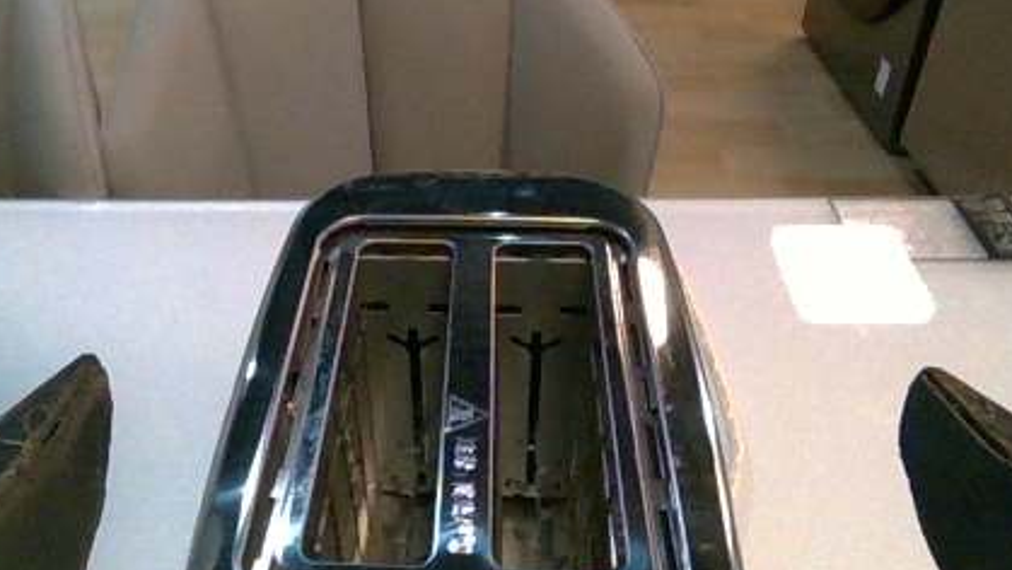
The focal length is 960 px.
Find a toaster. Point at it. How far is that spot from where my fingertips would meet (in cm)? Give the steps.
Where the fingertips would meet: pixel (500, 395), depth ≈ 10.0 cm
Toaster: pixel (464, 542), depth ≈ 23.2 cm
Ahead = object depth - fingertip depth = 23.2 - 10.0 = 13.2 cm
Right of the fingertips ≈ 0.2 cm
Down from the fingertips ≈ 6.5 cm
Total distance = √(ahead² + right² + down²) = √(13.2² + 0.2² + 6.5²) = 14.7 cm
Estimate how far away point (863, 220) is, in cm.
65.6
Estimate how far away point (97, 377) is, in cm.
9.7
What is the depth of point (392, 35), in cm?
86.8
